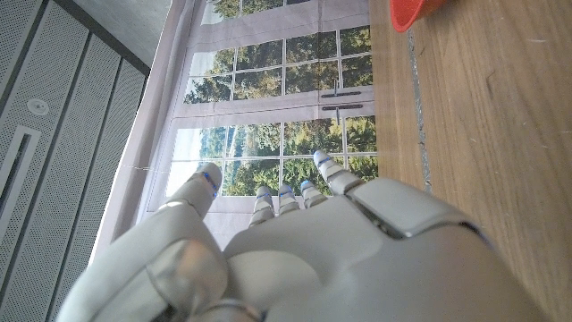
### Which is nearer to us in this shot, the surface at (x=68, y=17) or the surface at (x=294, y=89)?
The surface at (x=294, y=89).

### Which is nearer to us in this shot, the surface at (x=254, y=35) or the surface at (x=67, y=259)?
The surface at (x=254, y=35).

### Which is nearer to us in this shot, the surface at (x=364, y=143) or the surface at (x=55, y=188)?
The surface at (x=364, y=143).

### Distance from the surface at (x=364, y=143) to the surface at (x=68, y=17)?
1656 millimeters.

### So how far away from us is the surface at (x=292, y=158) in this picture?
629 millimeters.

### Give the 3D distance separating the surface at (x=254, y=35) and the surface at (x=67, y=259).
1440 millimeters.

